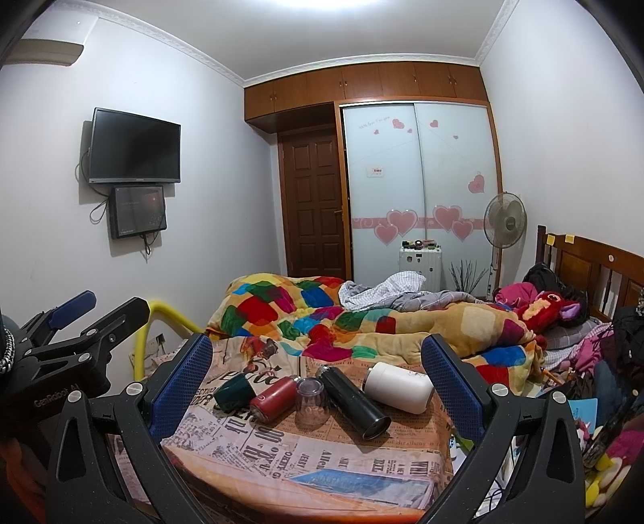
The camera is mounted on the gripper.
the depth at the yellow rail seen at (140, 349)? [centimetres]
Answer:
Approx. 110.7 cm.
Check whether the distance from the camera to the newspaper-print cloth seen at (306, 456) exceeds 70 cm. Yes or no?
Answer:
No.
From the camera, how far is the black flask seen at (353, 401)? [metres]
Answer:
Approx. 0.401 m.
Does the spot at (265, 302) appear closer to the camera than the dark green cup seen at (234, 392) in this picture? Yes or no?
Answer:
No.
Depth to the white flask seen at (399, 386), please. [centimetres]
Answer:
Approx. 40.5 cm.
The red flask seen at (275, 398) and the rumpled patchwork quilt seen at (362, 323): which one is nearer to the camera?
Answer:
The red flask.
